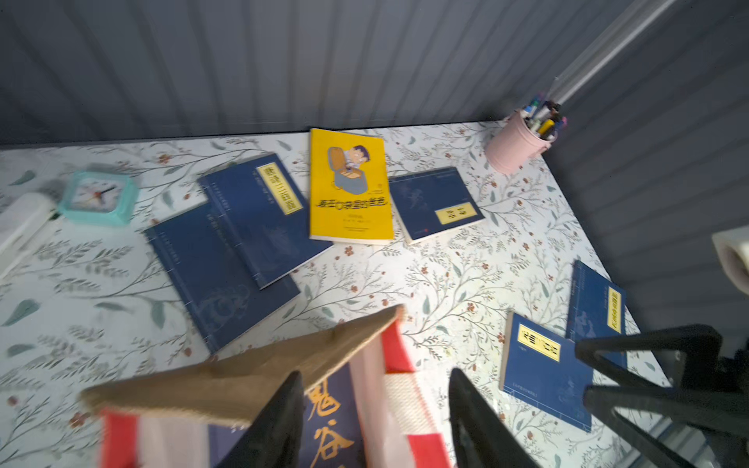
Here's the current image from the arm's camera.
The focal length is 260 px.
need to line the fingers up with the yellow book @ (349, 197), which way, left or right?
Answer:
left
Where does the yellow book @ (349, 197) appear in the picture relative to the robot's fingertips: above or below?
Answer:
above
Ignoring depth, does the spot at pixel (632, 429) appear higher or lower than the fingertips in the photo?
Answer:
lower
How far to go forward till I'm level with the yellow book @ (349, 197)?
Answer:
approx. 38.1 cm
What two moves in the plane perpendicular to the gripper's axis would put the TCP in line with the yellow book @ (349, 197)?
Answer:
left by 4.3 cm, down by 6.9 cm
